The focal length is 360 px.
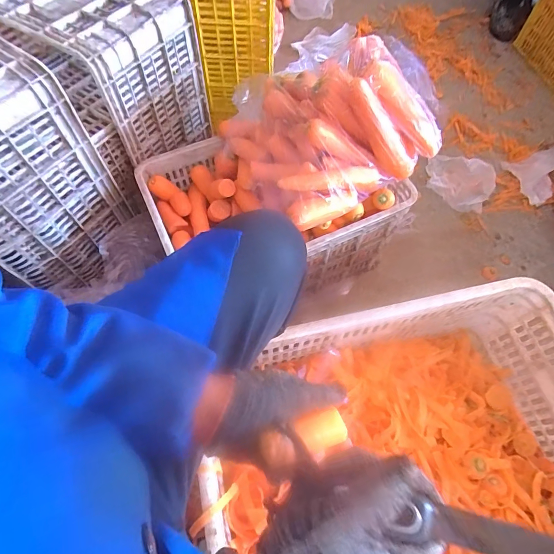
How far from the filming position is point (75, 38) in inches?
24.09

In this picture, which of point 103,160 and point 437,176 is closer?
point 103,160

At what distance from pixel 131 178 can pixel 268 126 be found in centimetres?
34.9

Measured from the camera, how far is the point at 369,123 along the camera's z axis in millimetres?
609

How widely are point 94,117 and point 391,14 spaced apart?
1366mm

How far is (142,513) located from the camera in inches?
9.01

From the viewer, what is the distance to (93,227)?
2.573 ft

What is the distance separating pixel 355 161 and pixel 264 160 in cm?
18.7

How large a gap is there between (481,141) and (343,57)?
0.837 metres

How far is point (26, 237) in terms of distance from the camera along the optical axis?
0.677 meters

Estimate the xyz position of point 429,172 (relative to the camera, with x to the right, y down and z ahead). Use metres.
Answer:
(0.486, -0.332, 1.142)

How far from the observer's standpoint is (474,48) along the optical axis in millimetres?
1407

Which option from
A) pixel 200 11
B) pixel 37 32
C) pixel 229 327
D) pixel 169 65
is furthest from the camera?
pixel 200 11

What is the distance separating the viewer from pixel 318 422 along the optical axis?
33.2 centimetres

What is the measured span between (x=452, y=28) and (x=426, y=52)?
0.150 meters

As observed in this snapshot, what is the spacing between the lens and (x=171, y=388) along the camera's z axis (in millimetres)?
293

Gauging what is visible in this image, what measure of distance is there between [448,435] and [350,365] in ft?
0.667

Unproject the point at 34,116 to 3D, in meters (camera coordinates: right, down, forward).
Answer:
(-0.388, -0.257, 0.576)

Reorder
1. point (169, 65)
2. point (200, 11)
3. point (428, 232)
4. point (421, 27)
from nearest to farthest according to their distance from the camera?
point (169, 65) → point (200, 11) → point (428, 232) → point (421, 27)

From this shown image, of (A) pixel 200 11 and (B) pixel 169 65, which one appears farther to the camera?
(A) pixel 200 11

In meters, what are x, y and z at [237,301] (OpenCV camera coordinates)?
(-0.043, 0.027, 0.391)

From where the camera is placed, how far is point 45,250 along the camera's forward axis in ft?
2.356

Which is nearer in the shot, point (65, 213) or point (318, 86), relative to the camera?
point (318, 86)
